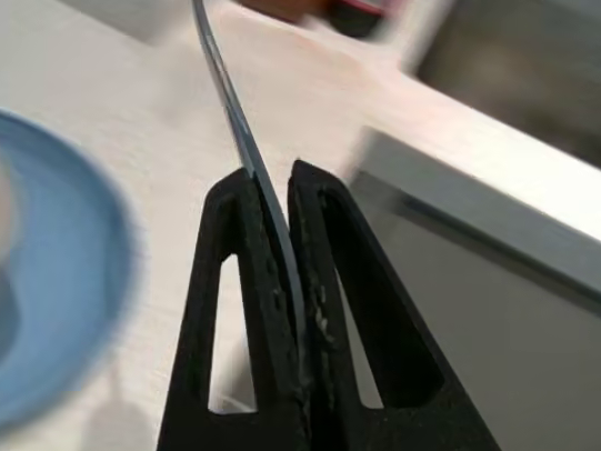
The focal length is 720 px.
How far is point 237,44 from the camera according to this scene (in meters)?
0.545

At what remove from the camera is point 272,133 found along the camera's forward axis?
0.470m

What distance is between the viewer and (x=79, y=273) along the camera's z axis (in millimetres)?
318

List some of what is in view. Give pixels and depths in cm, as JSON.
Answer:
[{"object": "light-blue plate", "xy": [57, 301], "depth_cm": 30.4}]

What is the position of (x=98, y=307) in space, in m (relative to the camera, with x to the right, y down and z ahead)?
(-0.089, 0.036, 0.304)

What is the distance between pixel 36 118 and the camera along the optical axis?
0.400 metres

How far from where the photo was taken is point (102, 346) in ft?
0.936

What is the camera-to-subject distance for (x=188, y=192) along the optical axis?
38.5cm

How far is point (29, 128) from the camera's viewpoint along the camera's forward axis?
0.355 m

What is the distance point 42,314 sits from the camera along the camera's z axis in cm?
29.7
